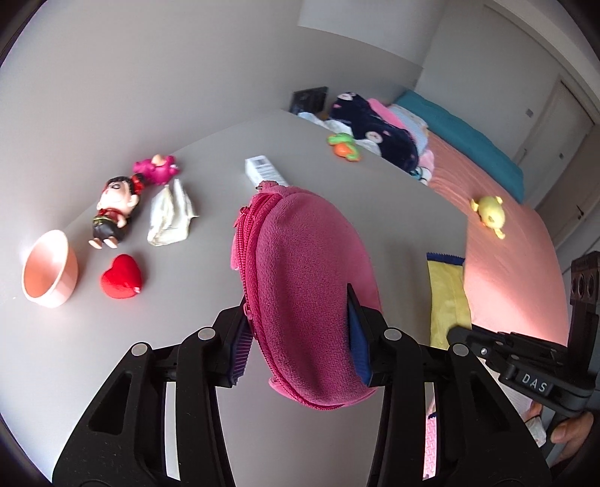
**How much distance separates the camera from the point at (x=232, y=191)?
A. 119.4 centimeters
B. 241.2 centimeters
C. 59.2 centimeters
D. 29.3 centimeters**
D. 29.3 centimeters

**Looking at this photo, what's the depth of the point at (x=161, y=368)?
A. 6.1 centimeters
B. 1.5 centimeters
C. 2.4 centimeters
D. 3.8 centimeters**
A. 6.1 centimeters

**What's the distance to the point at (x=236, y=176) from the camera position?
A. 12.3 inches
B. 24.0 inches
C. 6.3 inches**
A. 12.3 inches

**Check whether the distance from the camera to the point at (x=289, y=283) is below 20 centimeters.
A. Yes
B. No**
A. Yes

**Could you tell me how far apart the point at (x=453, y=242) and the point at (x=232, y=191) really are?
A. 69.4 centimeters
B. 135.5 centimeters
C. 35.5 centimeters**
C. 35.5 centimeters

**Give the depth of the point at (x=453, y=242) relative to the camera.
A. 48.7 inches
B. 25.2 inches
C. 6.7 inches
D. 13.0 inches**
D. 13.0 inches

